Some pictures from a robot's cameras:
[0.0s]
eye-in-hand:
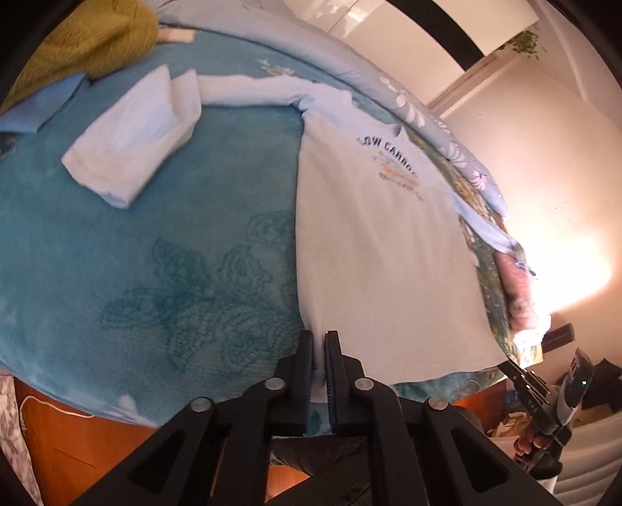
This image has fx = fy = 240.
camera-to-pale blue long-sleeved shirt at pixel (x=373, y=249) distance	20.5cm
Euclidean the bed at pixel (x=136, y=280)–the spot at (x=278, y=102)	26.0cm
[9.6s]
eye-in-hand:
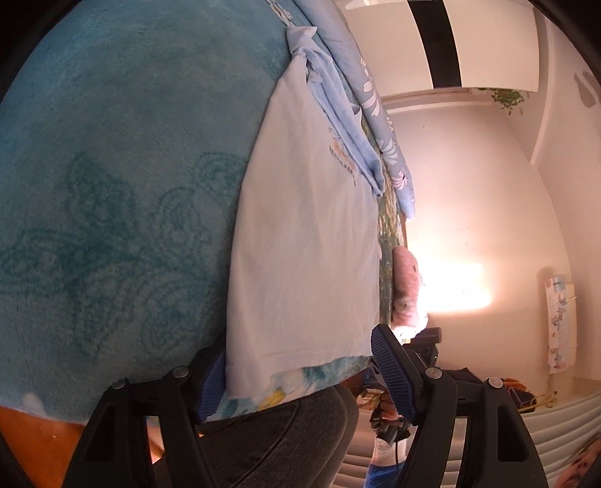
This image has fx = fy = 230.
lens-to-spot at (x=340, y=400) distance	25.4cm
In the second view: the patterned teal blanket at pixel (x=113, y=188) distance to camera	6.3cm
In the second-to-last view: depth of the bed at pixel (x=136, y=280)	10.0cm
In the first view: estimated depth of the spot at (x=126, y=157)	11.1cm
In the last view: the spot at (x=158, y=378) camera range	7.4cm
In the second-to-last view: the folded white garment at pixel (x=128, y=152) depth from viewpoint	11.2cm
